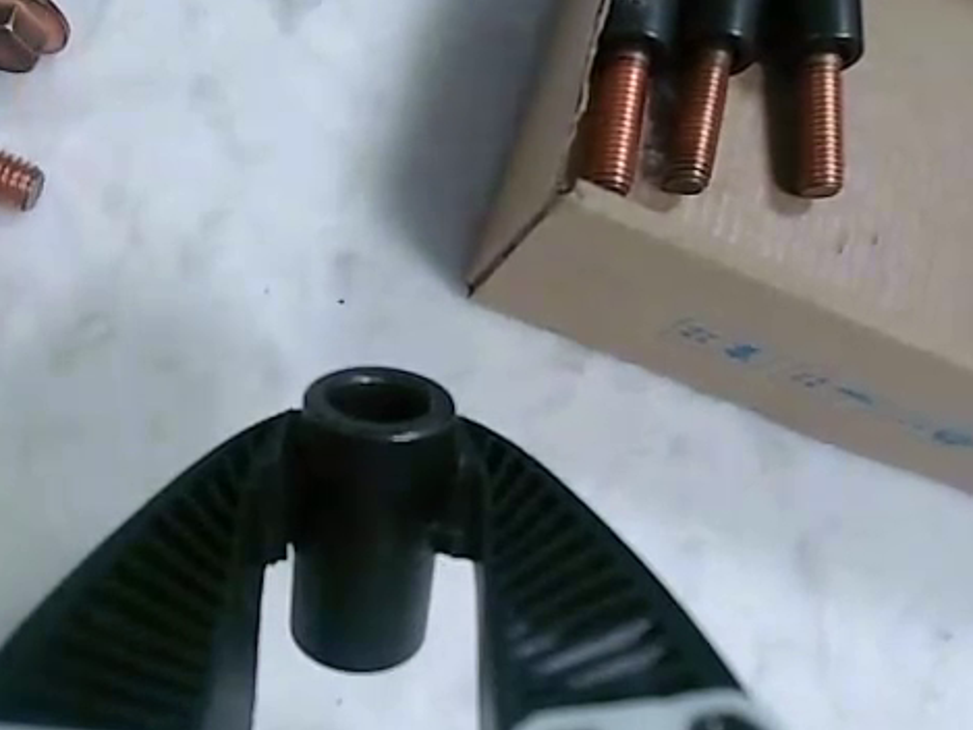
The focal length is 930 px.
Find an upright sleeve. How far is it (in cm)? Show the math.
Position in the image: (368, 552)
Endpoints: (383, 368), (383, 670)
Apparent span = 670 - 368 = 302 px
Physical span ≈ 4.2 cm
Depth = focal length × physical span / apparent span = 930 × 4.2 / 302 = 12.9 cm
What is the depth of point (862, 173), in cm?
21.4
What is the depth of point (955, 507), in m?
0.20
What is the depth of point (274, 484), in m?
0.12
